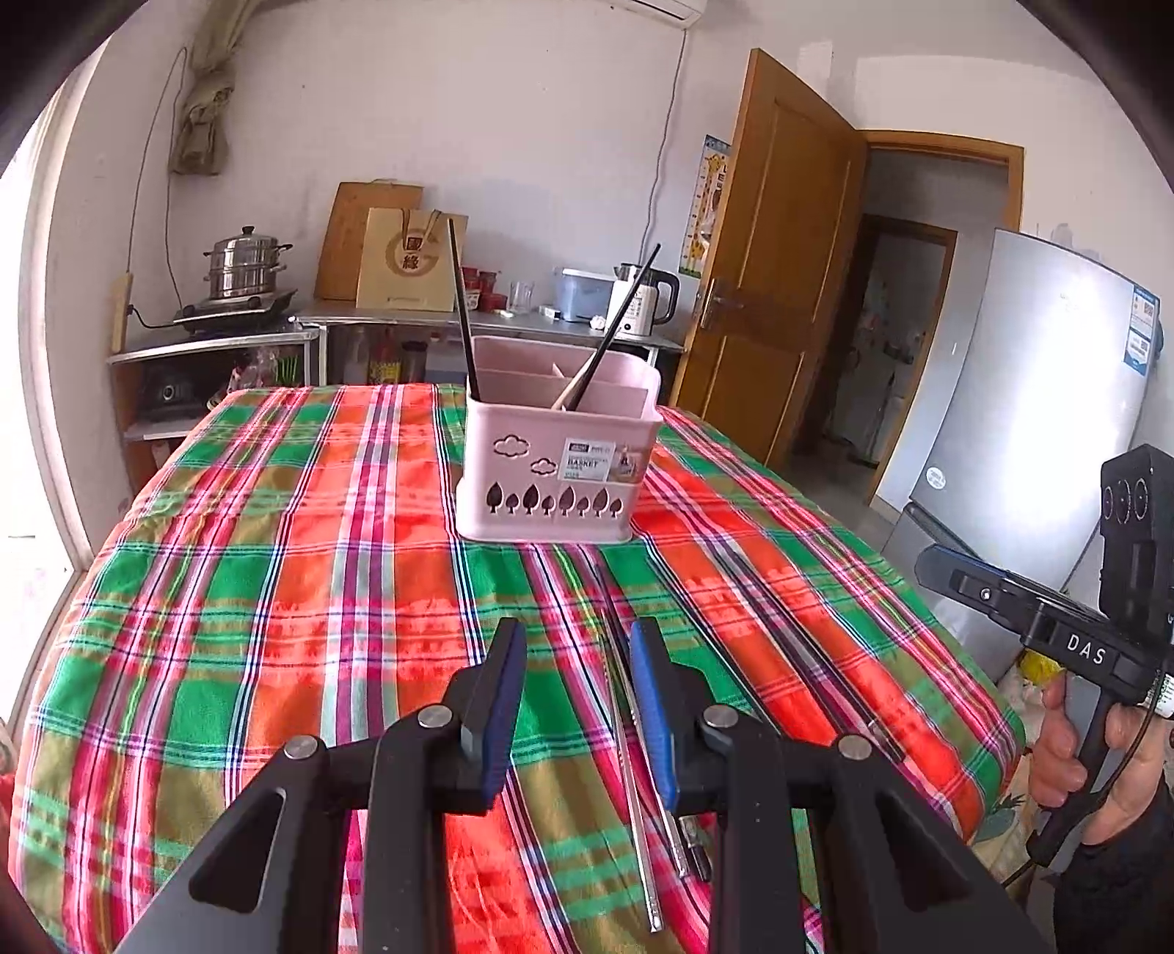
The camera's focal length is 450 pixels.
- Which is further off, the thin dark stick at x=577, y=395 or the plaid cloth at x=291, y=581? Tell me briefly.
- The thin dark stick.
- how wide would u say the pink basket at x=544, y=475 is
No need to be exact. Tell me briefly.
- Approximately 14 centimetres.
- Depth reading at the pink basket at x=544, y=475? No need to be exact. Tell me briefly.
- 33 centimetres from the camera.
